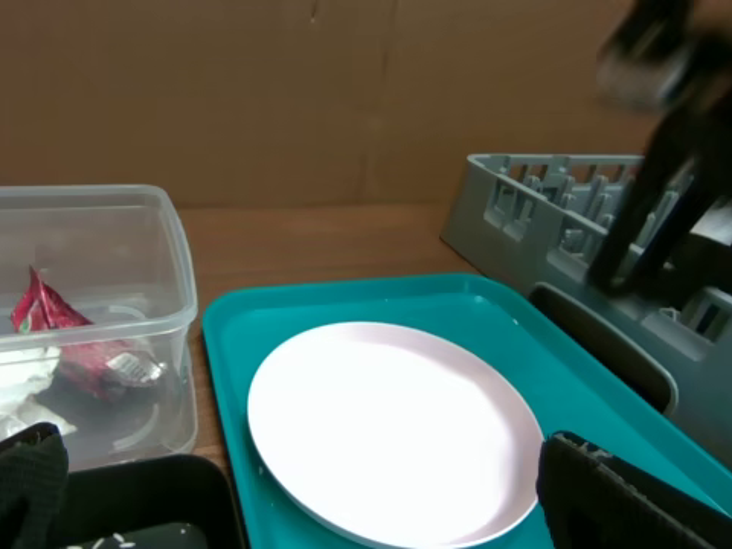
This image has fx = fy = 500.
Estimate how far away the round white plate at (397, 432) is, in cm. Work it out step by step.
Real span ≈ 18.1 cm
Opposite edges: (252, 434), (540, 434)
Span in pixels = 540 - 252 = 288 px
Distance = focal length × real span / span in pixels = 500 × 18.1 / 288 = 31.4 cm
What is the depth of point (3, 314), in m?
0.379
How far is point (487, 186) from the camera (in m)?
0.539
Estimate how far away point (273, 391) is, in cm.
32.7
